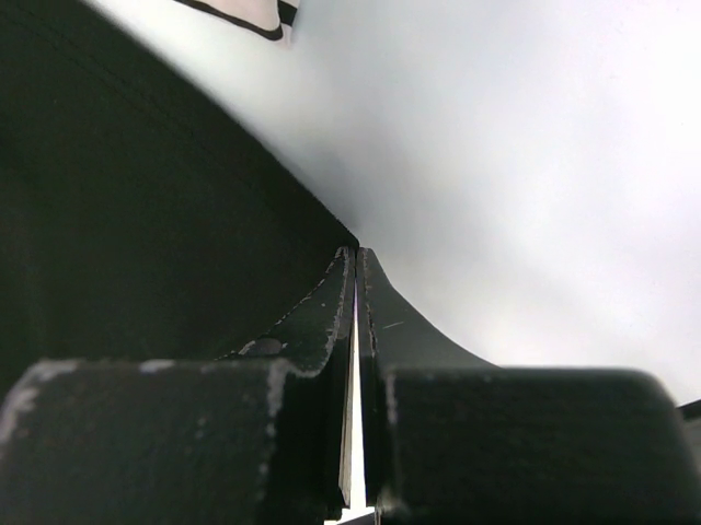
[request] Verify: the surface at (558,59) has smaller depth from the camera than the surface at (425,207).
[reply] yep
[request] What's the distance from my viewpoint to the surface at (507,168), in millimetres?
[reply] 131 mm
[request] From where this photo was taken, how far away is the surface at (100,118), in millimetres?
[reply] 165 mm
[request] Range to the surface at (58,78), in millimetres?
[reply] 163 mm
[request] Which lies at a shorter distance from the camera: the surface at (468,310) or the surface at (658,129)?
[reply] the surface at (658,129)
